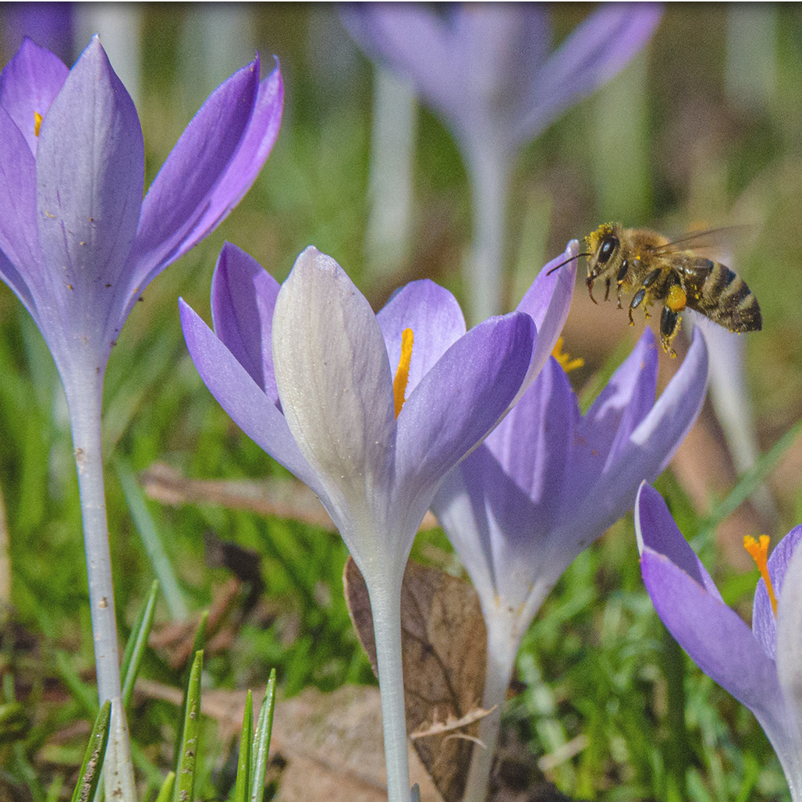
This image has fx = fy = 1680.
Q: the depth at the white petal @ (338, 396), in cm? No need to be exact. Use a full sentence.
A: The white petal @ (338, 396) has a depth from the camera of 11 centimeters.
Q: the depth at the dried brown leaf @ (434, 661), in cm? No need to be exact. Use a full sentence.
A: The dried brown leaf @ (434, 661) has a depth from the camera of 13 centimeters.
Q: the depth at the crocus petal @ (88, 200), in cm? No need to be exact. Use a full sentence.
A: The crocus petal @ (88, 200) has a depth from the camera of 12 centimeters.
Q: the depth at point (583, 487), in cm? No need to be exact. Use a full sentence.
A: Point (583, 487) has a depth from the camera of 13 centimeters.
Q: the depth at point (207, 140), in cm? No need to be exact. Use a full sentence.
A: Point (207, 140) has a depth from the camera of 12 centimeters.
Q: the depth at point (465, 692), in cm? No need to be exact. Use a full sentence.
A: Point (465, 692) has a depth from the camera of 13 centimeters.
